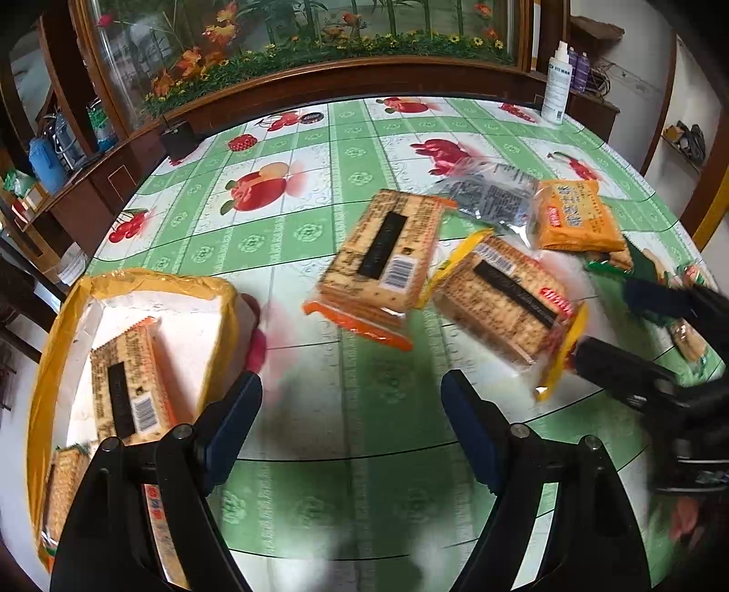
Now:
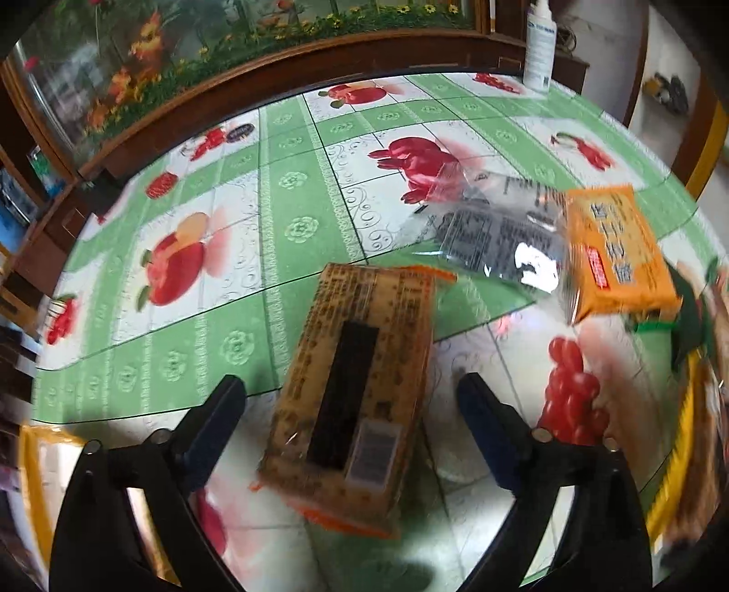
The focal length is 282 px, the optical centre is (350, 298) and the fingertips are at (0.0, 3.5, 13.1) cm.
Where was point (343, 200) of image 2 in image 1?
[390, 167]
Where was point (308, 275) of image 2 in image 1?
[363, 200]
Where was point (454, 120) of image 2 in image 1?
[474, 133]
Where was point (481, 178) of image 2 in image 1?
[482, 164]
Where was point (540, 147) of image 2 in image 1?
[536, 158]
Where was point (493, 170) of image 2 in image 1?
[491, 161]
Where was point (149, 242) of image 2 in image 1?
[232, 176]
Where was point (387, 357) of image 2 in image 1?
[411, 230]
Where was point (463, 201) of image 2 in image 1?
[468, 176]
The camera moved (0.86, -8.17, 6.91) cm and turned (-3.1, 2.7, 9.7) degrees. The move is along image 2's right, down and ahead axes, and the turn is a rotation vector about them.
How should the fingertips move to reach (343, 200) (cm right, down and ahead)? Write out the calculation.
Match in image 1: (390, 167)
Lens distortion: too large to triangulate
Depth ~ 18.0 cm
Right of the camera ~ -0.5 cm
Down from the camera ~ -6.5 cm
From the fingertips = (right, down, depth) - fingertips = (-0.5, -6.5, 18.0) - (0.0, 3.5, 13.1) = (-0.5, -10.0, 4.9) cm
Between the fingers? no
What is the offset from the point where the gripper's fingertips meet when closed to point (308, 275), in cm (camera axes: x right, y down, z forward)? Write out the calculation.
Match in image 1: (363, 200)
Lens distortion: small
Corrected for the turn = (363, 200) rotated by (3.1, -2.7, -9.7) degrees = (332, 183)
Disparity in y = 183 - 275 = -92 px
Pixels from centre = 183 - 298 = -115 px
Depth = (focal length * move down - pixels from centre * move ahead) / disparity = (282 * (-8.17) - (-115) * 6.91) / (-92) = (-2303.94 - (-794.65)) / (-92) = -1509.29 / (-92) = 16.4 cm
Right of the camera = (x - centre x) * depth / focal length = (308 - 350) * 16.4 / 282 = -2.4 cm
Down from the camera = (y - centre y) * depth / focal length = (275 - 298) * 16.4 / 282 = -1.3 cm
From the fingertips = (right, down, depth) - fingertips = (-2.4, -1.3, 16.4) - (0.0, 3.5, 13.1) = (-2.4, -4.8, 3.3) cm
Between the fingers? no
